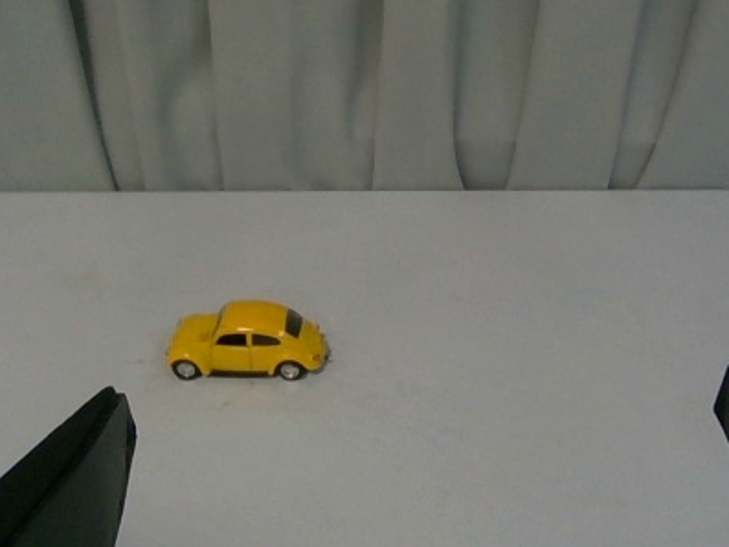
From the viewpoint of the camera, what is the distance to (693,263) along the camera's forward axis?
2.061 feet

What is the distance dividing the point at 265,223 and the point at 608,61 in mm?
322

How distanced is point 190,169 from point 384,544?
37.5 centimetres

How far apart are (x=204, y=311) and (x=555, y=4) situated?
1.153 feet

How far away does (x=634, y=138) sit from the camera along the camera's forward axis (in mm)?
641

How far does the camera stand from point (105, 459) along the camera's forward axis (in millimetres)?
91

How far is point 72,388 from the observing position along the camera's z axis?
1.542 feet

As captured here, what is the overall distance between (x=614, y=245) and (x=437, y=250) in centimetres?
15.7

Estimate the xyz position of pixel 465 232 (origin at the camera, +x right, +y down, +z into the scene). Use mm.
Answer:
(90, -37, 657)

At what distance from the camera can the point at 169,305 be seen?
55.5cm

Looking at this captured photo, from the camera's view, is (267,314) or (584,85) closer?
(267,314)

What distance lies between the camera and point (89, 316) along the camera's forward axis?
21.25 inches

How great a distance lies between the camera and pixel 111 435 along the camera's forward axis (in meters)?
0.092

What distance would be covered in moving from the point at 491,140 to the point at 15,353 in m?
0.413

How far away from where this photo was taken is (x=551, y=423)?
453 millimetres

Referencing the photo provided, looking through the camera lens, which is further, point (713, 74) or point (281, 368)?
point (713, 74)

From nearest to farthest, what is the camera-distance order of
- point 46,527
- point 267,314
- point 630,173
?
point 46,527 < point 267,314 < point 630,173

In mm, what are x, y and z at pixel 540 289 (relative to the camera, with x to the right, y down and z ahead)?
(140, 12, 591)

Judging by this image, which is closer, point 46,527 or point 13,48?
point 46,527

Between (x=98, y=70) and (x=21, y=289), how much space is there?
19.2cm

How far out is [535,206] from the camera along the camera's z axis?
0.694m

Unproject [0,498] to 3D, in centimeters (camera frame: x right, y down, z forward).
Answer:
(-3.9, 2.4, 7.7)

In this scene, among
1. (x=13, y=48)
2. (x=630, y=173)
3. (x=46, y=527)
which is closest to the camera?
(x=46, y=527)
